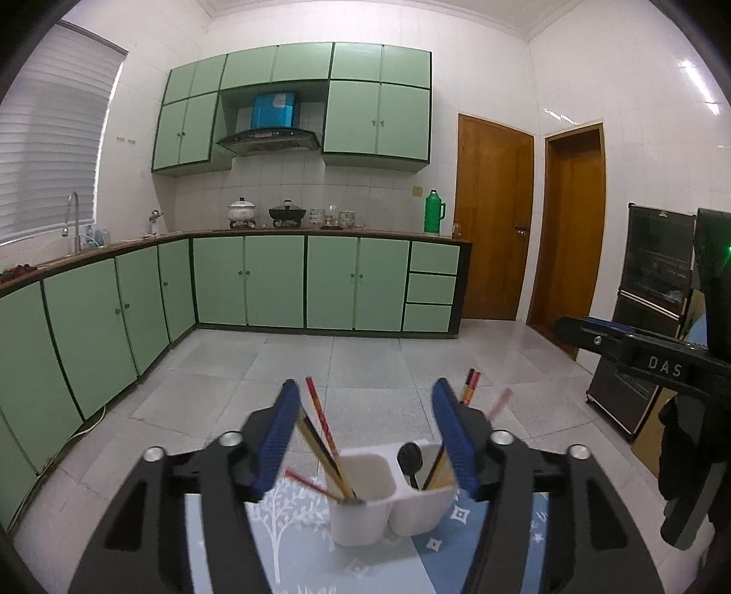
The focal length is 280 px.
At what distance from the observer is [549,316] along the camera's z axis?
245.8 centimetres

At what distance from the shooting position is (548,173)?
213.4 cm

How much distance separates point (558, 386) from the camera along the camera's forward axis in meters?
1.503

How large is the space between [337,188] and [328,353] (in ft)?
4.671

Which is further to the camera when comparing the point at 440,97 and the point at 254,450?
the point at 440,97

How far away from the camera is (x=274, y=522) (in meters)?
0.281

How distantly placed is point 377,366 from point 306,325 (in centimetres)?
67.6

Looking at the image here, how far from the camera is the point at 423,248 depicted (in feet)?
6.378

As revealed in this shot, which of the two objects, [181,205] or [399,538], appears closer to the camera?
[399,538]

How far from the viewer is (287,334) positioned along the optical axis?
82.95 inches

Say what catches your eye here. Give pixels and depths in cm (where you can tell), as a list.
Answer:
- black spoon [408,457]: 28.8 cm
- grey tiled floor [366,357]: 185.2 cm
- white two-compartment utensil holder [366,517]: 22.6 cm
- black glass-fronted cabinet [654,283]

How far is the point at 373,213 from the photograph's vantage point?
237.9 cm

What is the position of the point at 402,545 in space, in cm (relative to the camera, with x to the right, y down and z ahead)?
(4.7, 30.1, 26.2)

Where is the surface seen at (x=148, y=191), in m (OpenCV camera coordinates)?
(-1.888, -1.040, 1.730)

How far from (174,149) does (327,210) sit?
59.78 inches

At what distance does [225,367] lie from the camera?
5.109 ft

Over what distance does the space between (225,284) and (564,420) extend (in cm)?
245.8

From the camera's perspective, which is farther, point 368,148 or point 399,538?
point 368,148
